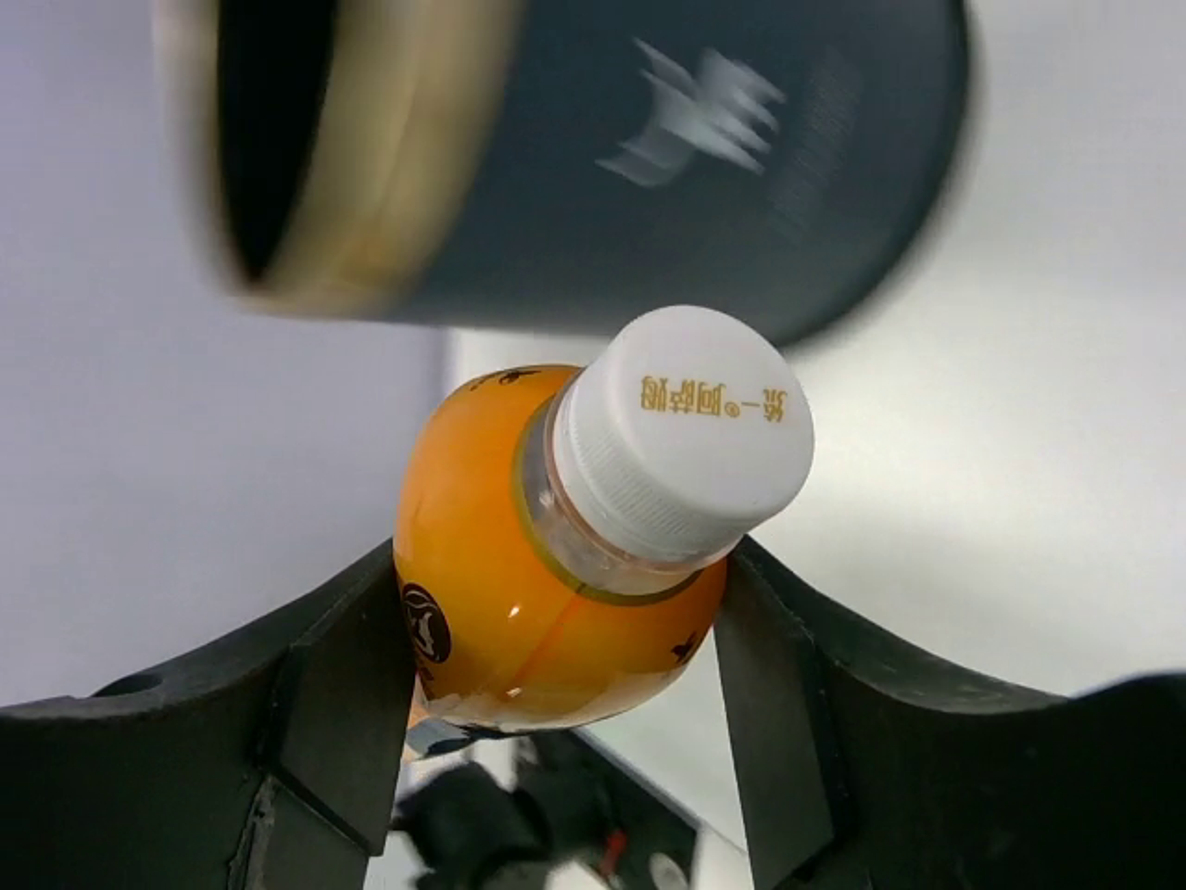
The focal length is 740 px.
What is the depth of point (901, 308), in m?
0.36
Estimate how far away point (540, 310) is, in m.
0.26
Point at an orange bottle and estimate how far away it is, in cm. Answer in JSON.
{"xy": [579, 501], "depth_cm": 9.3}
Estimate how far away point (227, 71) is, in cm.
32.0
